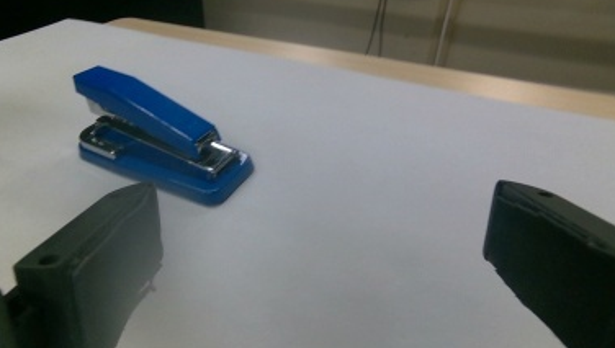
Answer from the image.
I want to know how far the stapler at column 157, row 136 is from the camera.
Answer: 22.5 centimeters.
How far from the stapler at column 157, row 136 is the spot at pixel column 548, row 281?
Answer: 21.4 centimeters.
Give me the range from the camera to the spot at pixel column 30, row 182.
Answer: 23.7 centimeters.
How far away does the spot at pixel column 548, row 281 sit from the point where this was shot?
Answer: 7.6 centimeters.
